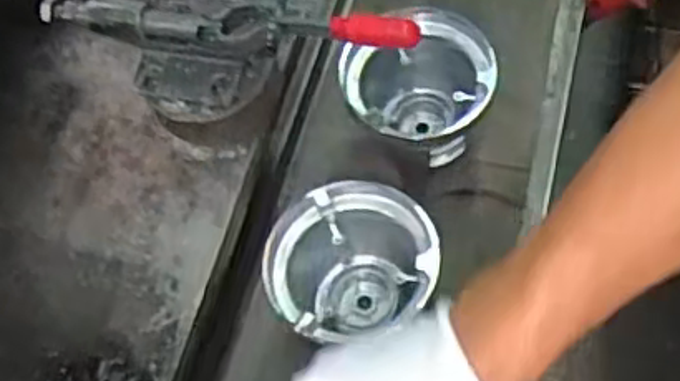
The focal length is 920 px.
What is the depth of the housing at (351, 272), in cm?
54.1
